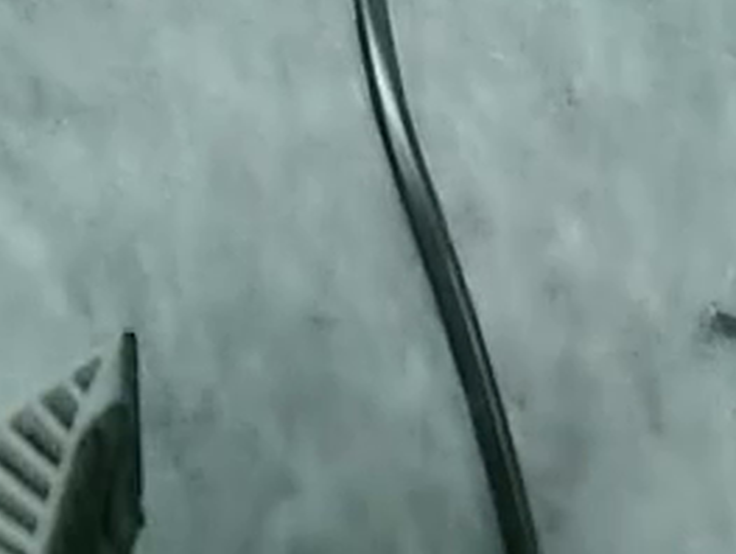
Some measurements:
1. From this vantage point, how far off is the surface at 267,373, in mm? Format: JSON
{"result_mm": 181}
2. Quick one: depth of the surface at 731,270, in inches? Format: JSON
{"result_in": 9.3}
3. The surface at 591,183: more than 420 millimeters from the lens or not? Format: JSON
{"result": false}
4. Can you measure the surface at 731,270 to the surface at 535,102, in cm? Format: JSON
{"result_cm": 5.0}
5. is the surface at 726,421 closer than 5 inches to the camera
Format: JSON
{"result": false}
